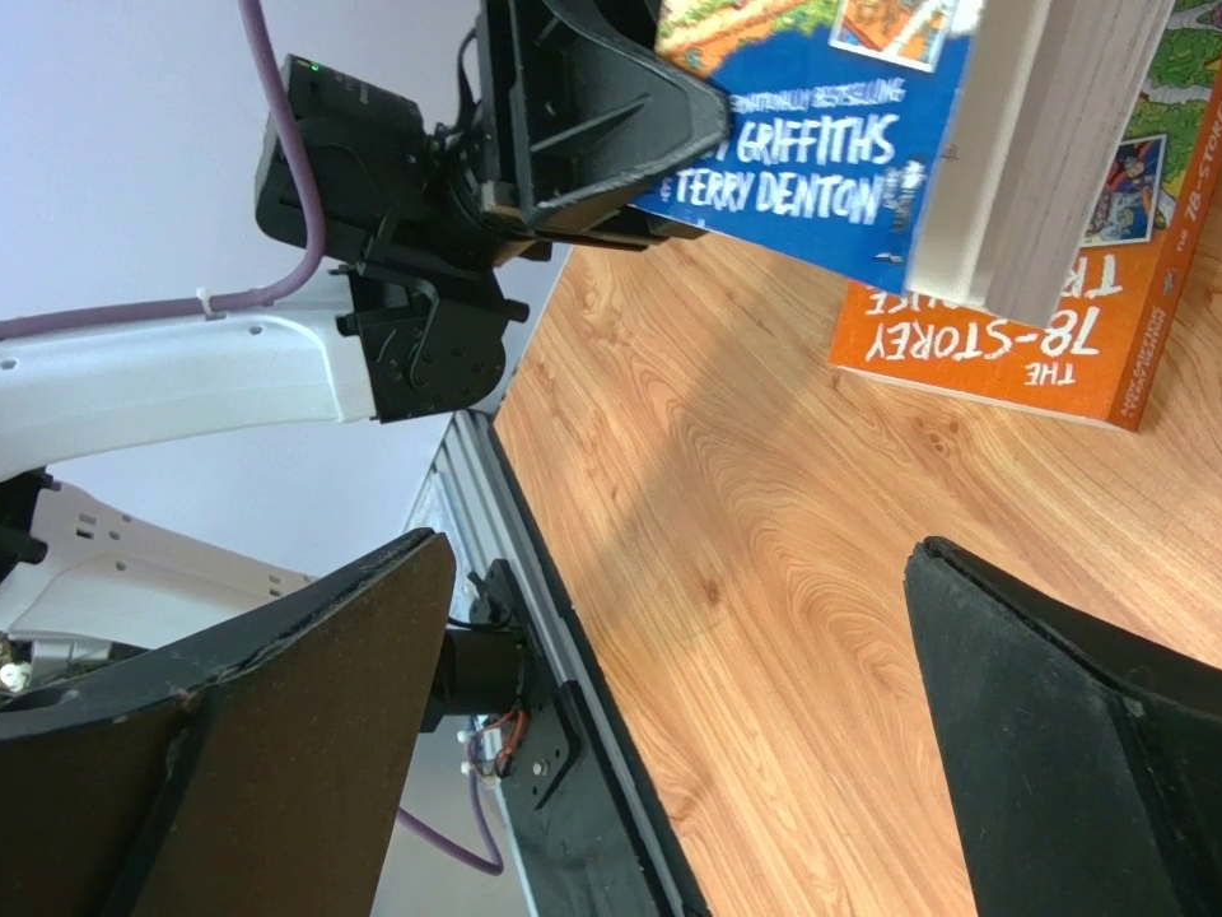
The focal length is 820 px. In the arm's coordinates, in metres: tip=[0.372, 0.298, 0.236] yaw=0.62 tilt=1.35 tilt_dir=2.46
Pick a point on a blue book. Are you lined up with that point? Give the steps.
Blue book: pixel (826, 116)
Spot straight below the gripper: (1174, 638)
Error right in the image ≈ 0.012 m (measured in the arm's xy plane; from this camera angle, the point appears left of the landing spot)
Error up in the image ≈ 0.113 m
Image right, in the arm's axes = (cos(yaw), sin(yaw)) = (cos(0.62), sin(0.62)) = (0.814, 0.581)
Image up, in the arm's axes = (-sin(yaw), cos(yaw)) = (-0.581, 0.814)
Move = error right × image right + error up × image up = 0.012 × (0.814, 0.581) + 0.113 × (-0.581, 0.814) = (-0.056, 0.099) m
Target = tip + move = (0.372, 0.298) + (-0.056, 0.099) = (0.316, 0.397) m
Length of the move = √((-0.056)² + 0.099²) = 0.114 m
Lined up (within 0.02 m)? 0.114 ≥ 0.02, so no
